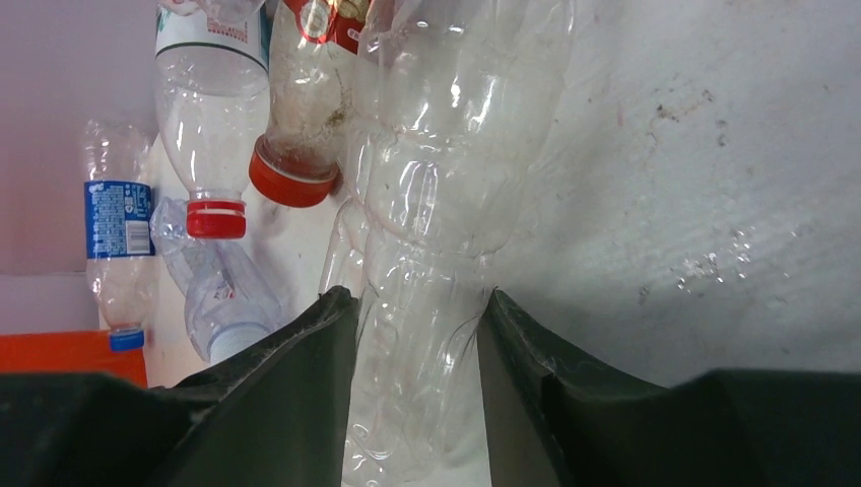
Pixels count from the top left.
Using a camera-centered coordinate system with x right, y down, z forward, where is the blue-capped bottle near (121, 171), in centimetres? (-31.0, -7.2, 44.1)
